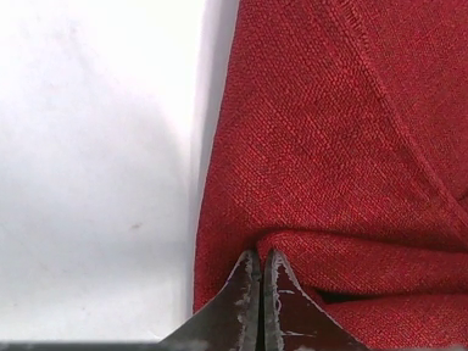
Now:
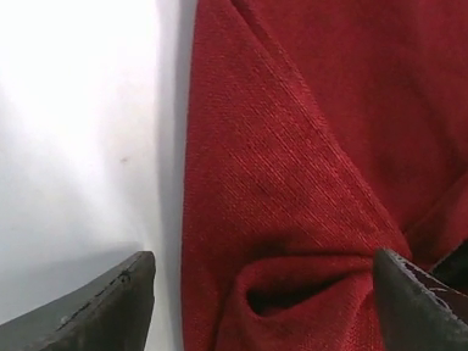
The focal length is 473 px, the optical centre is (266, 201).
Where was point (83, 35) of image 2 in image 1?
[93, 96]
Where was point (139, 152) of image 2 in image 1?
[153, 218]
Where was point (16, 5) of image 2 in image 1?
[17, 69]
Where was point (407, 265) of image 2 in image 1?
on the gripper
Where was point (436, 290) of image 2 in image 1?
on the gripper
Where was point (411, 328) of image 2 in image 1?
on the gripper
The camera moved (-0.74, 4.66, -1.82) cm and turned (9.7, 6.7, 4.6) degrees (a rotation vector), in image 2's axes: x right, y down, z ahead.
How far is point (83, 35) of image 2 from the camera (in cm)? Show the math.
Same point in image 1: (93, 96)
Lens distortion: small
Corrected for the turn = (93, 96) rotated by (-9.7, -6.7, -4.6) degrees = (27, 191)
Disparity in y = 191 - 35 = 156 px
Pixels from centre = 191 - 201 = -10 px
Depth = (focal length * move down - pixels from centre * move ahead) / disparity = (473 * 4.66 - (-10) * (-1.82)) / 156 = (2204.18 - 18.2) / 156 = 2185.98 / 156 = 14.0 cm
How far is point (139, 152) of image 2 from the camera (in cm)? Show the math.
Same point in image 1: (153, 218)
Lens distortion: small
Corrected for the turn = (153, 218) rotated by (-9.7, -6.7, -4.6) degrees = (94, 314)
Disparity in y = 314 - 152 = 162 px
Pixels from centre = 314 - 201 = 113 px
Depth = (focal length * move down - pixels from centre * move ahead) / disparity = (473 * 4.66 - 113 * (-1.82)) / 162 = (2204.18 - (-205.66)) / 162 = 2409.84 / 162 = 14.9 cm
